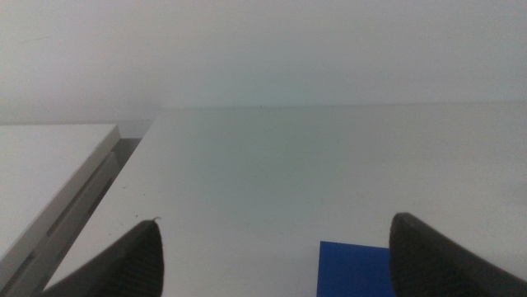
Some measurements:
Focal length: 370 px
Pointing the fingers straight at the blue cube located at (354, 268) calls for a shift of sixty-one millimetres right and one hundred two millimetres down.
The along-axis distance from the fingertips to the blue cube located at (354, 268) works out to one hundred seventeen millimetres.
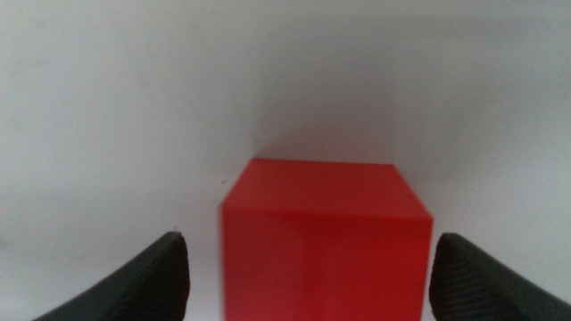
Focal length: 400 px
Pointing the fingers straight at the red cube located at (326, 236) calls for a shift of four millimetres right and sixteen millimetres up.
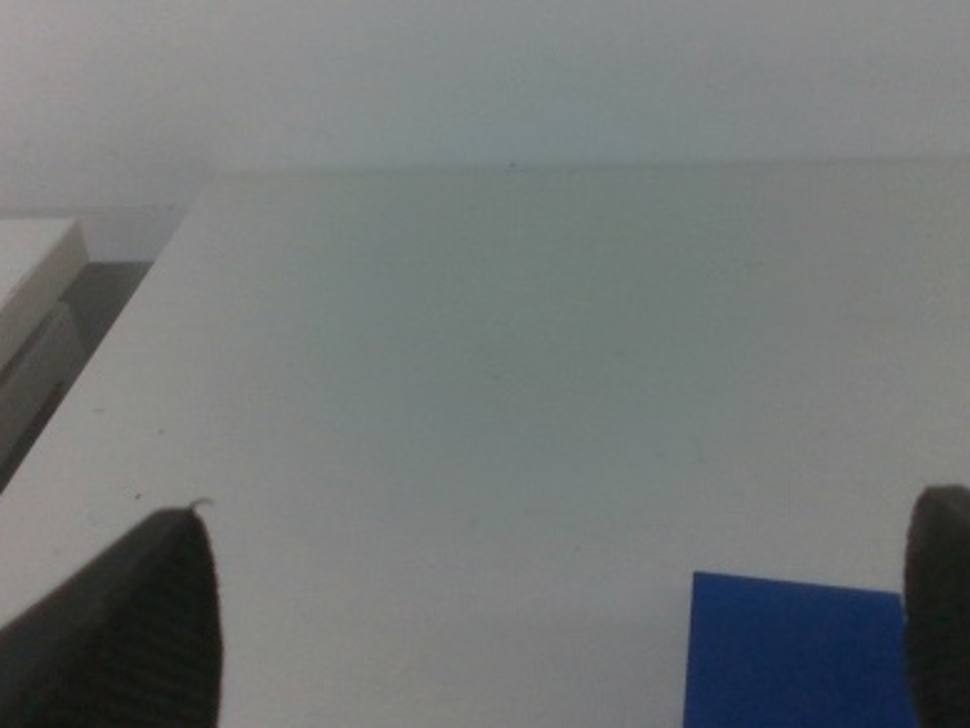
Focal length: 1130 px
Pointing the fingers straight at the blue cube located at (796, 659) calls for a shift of sixty millimetres right and one hundred three millimetres down.
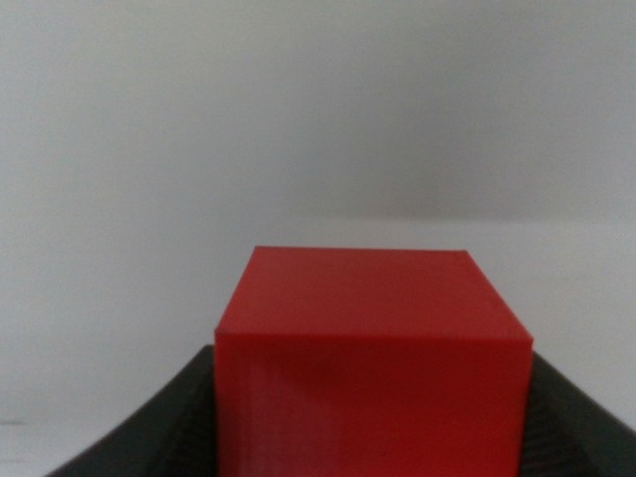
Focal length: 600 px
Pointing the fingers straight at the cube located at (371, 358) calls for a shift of one millimetre right and fifteen millimetres up.
